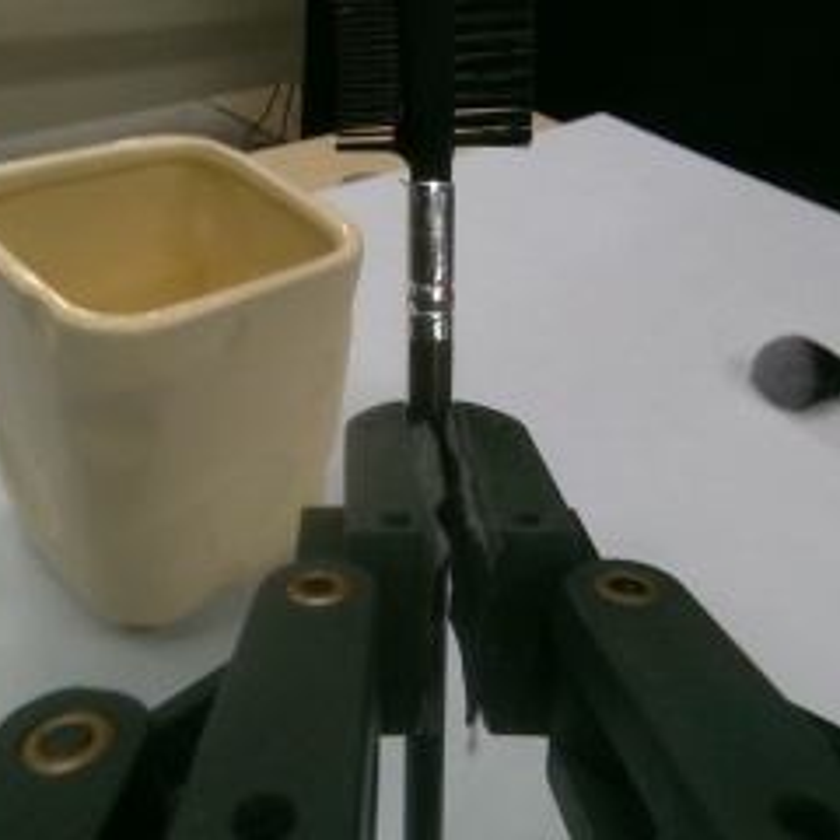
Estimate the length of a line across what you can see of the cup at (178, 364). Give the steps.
Actual size ≈ 12.8 cm
Edges: (132, 141), (224, 587)
Size in pixels = √((224 - 132)² + (587 - 141)²) = 455 px
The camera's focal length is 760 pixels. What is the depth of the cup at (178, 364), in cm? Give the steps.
Depth = focal length × actual size / size in pixels = 760 × 12.8 / 455 = 21.4 cm
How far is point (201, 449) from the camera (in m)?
0.178
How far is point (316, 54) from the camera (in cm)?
135.9
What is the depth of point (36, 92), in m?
1.421
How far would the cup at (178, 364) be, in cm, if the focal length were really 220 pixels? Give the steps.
Depth = focal length × actual size / size in pixels = 220 × 12.8 / 455 = 6.2 cm
